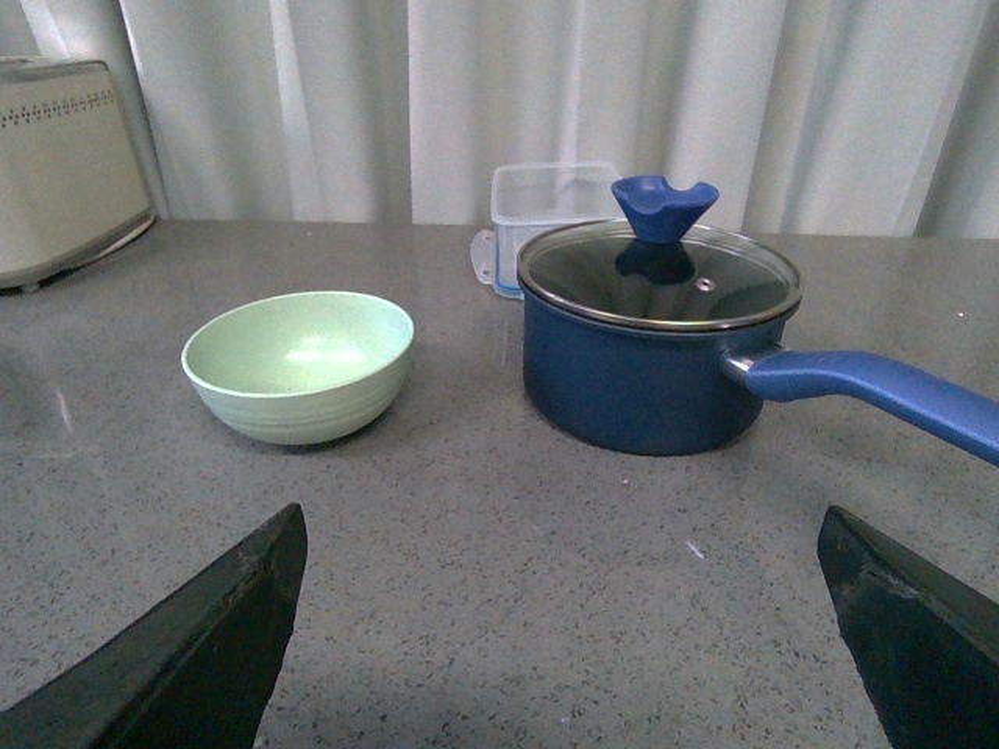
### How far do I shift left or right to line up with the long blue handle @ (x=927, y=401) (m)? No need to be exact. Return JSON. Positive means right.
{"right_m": 0.16}

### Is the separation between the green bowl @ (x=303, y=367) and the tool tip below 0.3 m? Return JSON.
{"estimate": false}

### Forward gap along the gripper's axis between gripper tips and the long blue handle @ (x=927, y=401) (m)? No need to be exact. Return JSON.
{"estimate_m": 0.13}

